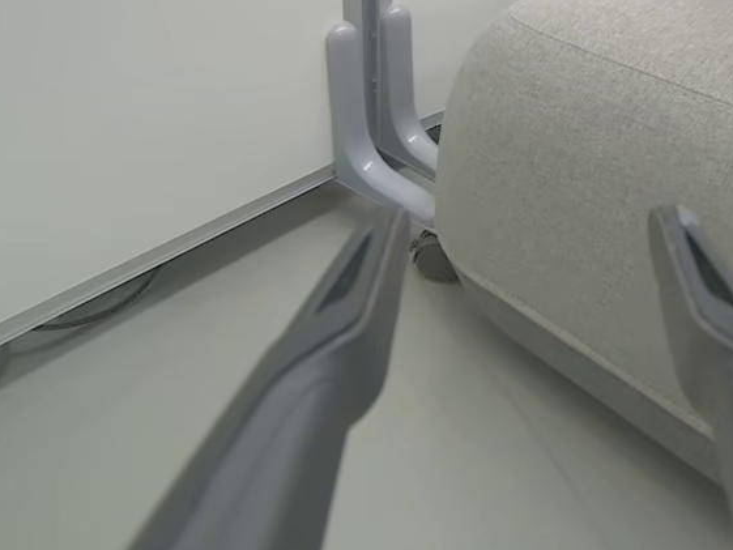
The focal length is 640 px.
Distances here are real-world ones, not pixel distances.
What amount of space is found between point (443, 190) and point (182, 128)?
0.24 metres

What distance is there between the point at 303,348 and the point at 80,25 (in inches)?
20.19

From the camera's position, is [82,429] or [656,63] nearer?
[656,63]

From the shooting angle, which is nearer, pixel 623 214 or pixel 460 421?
pixel 623 214

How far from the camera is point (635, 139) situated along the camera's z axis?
0.36 m

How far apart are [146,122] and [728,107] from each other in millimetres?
471

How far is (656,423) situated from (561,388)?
5.44 inches

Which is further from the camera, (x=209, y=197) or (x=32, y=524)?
(x=209, y=197)

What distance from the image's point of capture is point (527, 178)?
44.0cm

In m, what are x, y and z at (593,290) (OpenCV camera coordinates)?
(0.156, 0.013, 0.434)

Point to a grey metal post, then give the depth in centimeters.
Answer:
(366, 52), 71.2 centimeters

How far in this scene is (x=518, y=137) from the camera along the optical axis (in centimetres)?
43.5

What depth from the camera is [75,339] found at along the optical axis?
70.6 cm

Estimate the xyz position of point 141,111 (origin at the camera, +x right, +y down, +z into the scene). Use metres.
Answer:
(-0.183, -0.138, 0.584)

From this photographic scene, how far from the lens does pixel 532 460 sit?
0.55m

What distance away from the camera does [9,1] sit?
48.0 centimetres

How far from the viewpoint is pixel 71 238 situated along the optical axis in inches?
23.88

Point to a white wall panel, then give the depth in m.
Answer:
[15, 52], 0.500 m

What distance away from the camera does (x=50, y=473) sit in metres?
0.60
